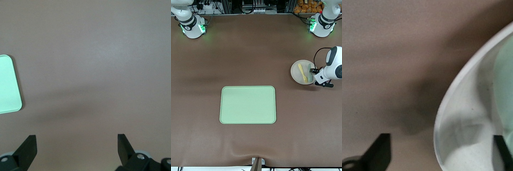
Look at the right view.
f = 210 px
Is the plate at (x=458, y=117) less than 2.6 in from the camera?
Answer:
No
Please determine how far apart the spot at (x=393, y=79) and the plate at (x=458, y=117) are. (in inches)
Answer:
The distance is about 2.0 in.
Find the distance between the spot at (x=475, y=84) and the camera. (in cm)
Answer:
Estimated at 13.7 cm.
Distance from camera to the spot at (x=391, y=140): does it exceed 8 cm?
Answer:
Yes
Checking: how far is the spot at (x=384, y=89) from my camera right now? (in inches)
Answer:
Close to 5.8 in.
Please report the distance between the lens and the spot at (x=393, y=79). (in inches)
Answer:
5.6 in or so.
